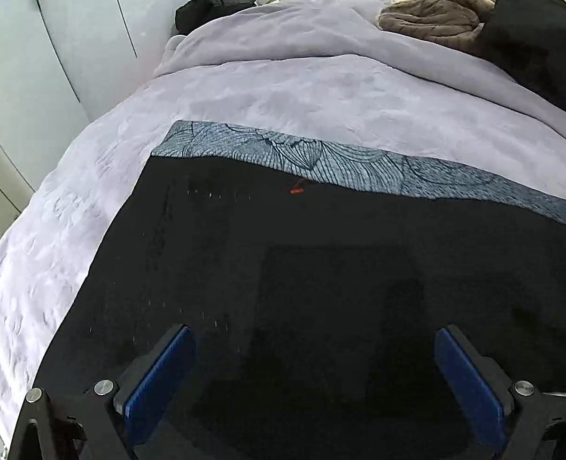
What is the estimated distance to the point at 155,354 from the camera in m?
0.085

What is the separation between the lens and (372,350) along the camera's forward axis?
0.417 feet

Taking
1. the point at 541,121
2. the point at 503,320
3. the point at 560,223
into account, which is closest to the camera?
the point at 503,320

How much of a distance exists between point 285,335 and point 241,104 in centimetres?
23.2

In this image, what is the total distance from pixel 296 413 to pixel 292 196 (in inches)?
5.13

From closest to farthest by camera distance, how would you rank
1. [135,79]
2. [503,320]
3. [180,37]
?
[503,320] → [180,37] → [135,79]

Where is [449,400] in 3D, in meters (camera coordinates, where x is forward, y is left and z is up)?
(0.103, -0.077, -0.081)

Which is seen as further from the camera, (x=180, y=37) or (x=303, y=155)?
(x=180, y=37)

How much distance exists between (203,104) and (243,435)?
0.995 feet

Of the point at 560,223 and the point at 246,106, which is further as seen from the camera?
the point at 246,106

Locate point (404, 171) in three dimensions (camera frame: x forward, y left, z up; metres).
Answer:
(0.195, -0.087, 0.044)

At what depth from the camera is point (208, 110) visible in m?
0.282

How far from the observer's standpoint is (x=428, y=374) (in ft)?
0.374

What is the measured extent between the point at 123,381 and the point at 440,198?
19.7 cm

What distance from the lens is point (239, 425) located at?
0.111 m

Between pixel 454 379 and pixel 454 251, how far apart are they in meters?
0.090

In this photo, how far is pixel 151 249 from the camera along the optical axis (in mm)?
179

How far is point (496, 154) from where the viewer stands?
0.202 meters

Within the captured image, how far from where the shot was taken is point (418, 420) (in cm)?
10.1

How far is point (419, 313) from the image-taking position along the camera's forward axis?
134 millimetres

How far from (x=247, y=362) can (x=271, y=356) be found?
0.013m

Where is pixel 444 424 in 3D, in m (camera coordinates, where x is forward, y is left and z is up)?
(0.096, -0.072, -0.090)

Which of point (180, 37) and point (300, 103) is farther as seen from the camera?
point (180, 37)
